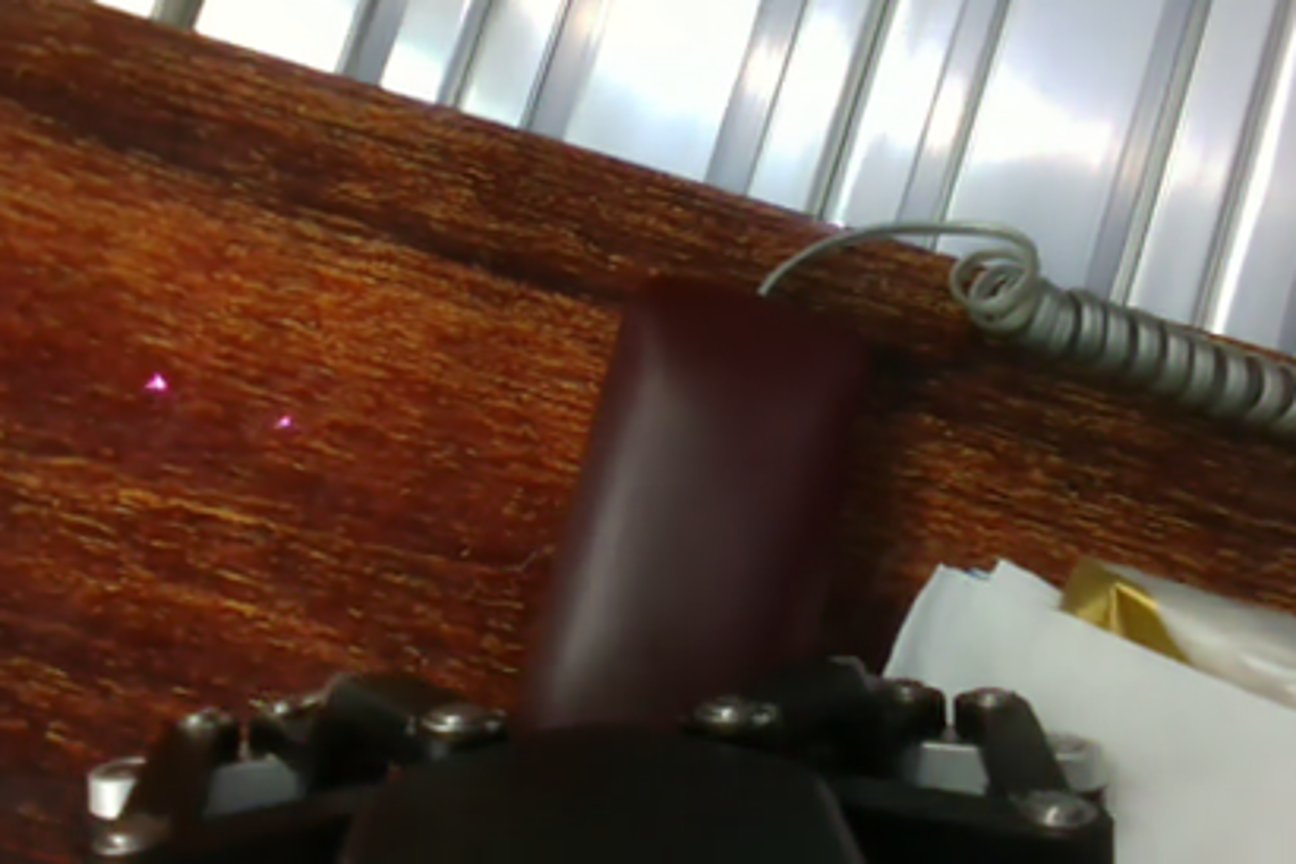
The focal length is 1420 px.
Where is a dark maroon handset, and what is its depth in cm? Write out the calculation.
Pixel: (698, 543)
Opposite edges: (574, 497), (832, 545)
Apparent size = √((832 − 574)² + (545 − 497)²) = 262 px
Physical size ≈ 4.7 cm
Depth = focal length × physical size ÷ apparent size = 1420 × 4.7 ÷ 262 = 25.5 cm
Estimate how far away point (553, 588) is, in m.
0.26
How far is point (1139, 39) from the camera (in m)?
0.29
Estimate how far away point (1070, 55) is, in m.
0.29
